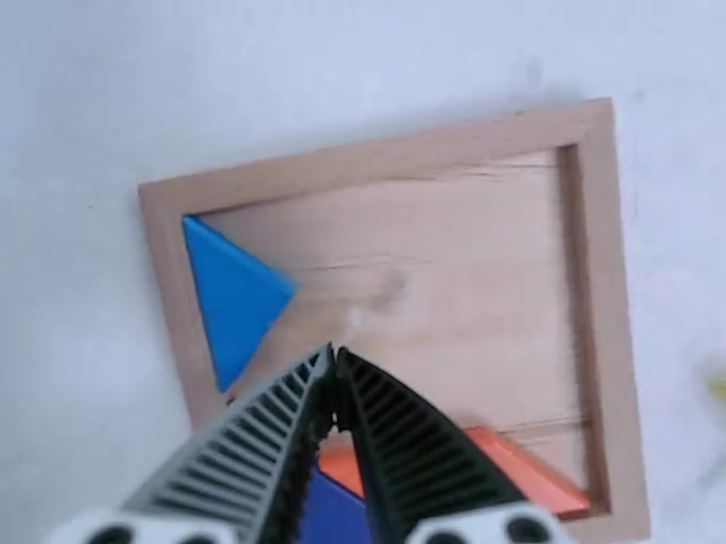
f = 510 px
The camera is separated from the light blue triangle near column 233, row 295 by 14.0 centimeters.
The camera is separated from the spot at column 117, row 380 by 14.7 centimeters.
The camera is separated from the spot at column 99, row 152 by 13.7 centimeters.
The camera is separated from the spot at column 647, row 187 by 13.6 centimeters.
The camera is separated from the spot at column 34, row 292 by 14.3 centimeters.
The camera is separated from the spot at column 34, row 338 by 14.6 centimeters.
